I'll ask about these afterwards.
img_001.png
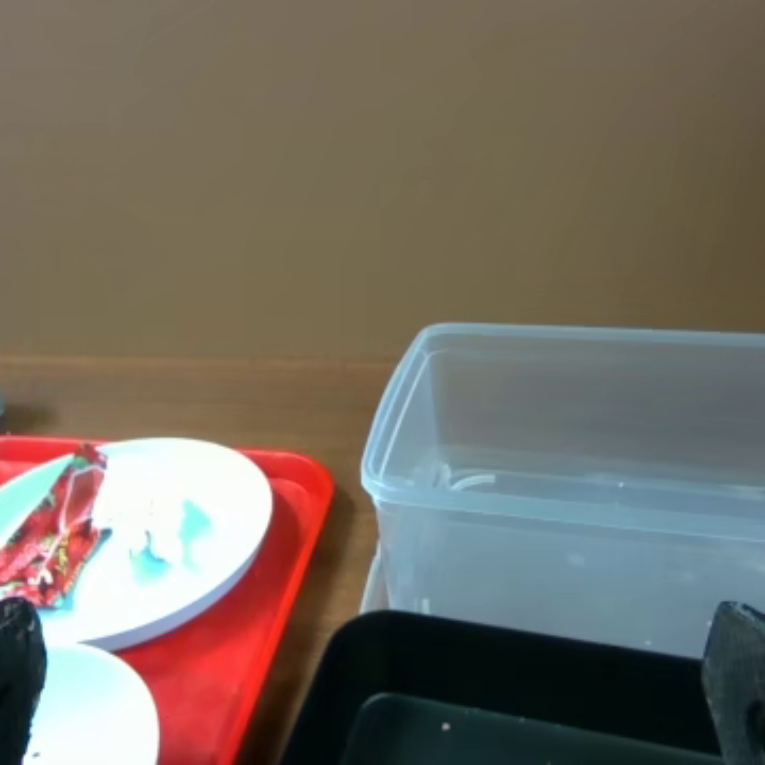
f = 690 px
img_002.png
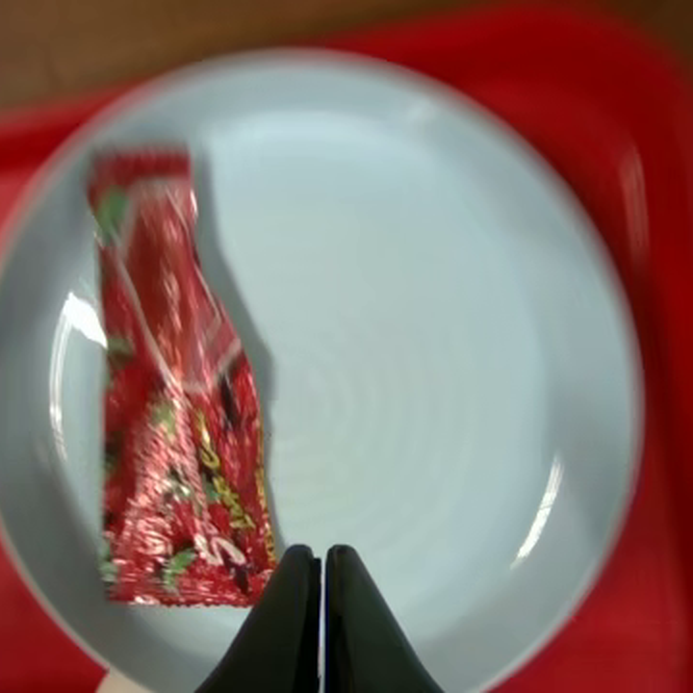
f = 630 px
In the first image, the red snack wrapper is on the left.
